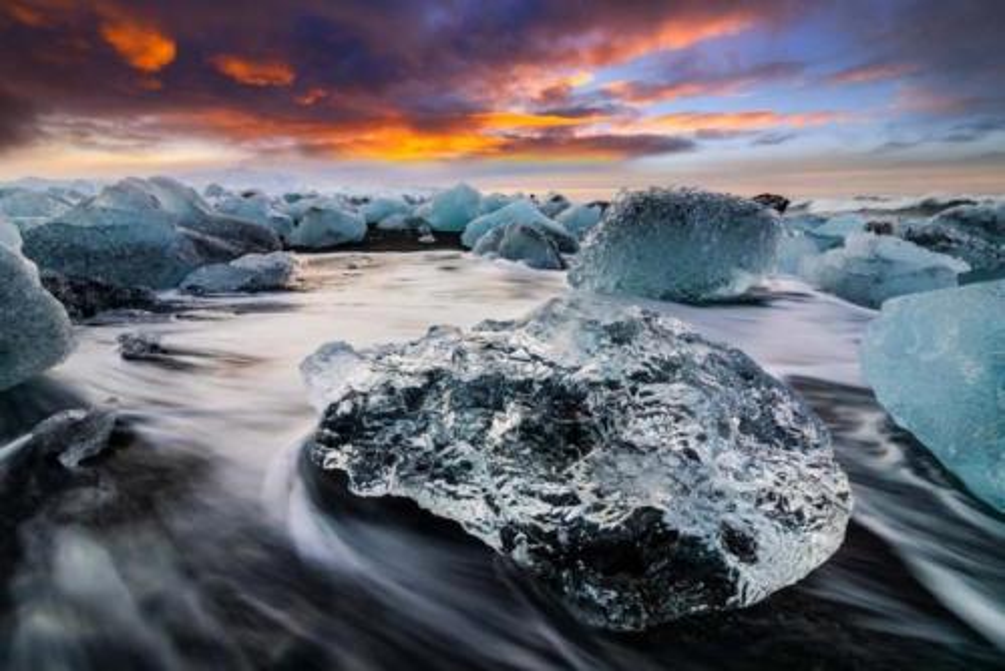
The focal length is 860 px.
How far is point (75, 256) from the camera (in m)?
4.866
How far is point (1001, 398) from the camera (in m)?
2.183
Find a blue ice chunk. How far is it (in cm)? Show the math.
Pixel: (678, 246)
Edges: (573, 262), (778, 236)
Apparent span = √((778 − 573)² + (262 − 236)²) = 207 px
True span ≈ 108.0 cm
Distance = focal length × true span / apparent span = 860 × 108.0 / 207 = 448.7 cm
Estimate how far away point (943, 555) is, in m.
2.048
